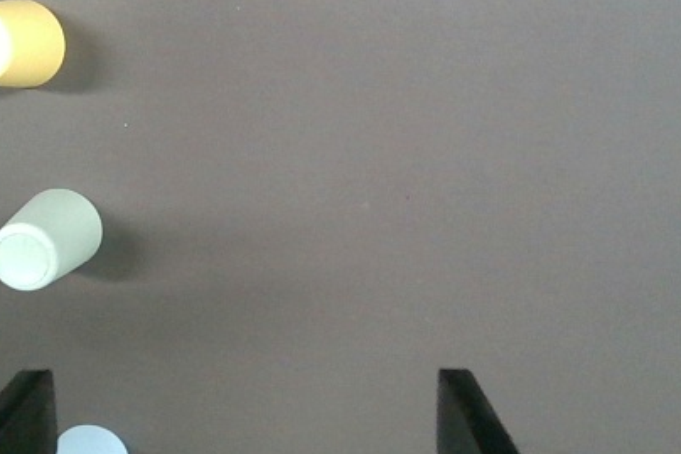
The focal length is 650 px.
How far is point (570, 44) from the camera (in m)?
0.55
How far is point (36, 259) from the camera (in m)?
0.52
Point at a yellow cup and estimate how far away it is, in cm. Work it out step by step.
Location: (7, 43)
Edge pixels: (2, 0), (2, 85)
Size in the image = 85 - 0 = 85 px
True size ~ 6.7 cm
Depth = focal length * true size / size in the image = 650 * 6.7 / 85 = 51.2 cm
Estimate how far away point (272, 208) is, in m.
0.59
